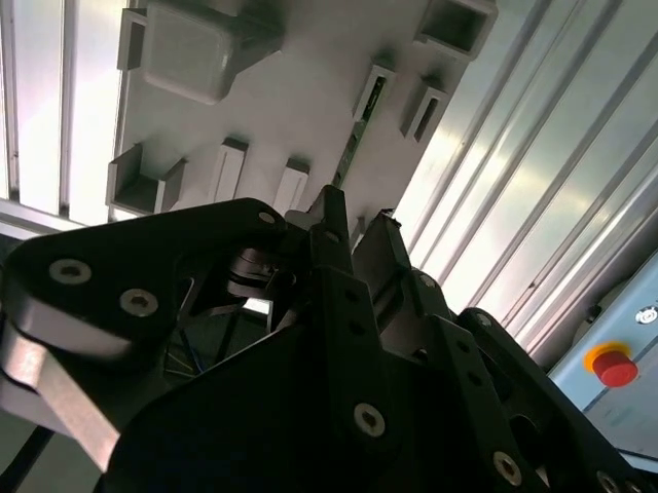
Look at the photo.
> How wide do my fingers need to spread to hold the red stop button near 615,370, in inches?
Approx. 1.2 in.
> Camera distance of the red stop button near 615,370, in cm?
Approx. 32.2 cm.
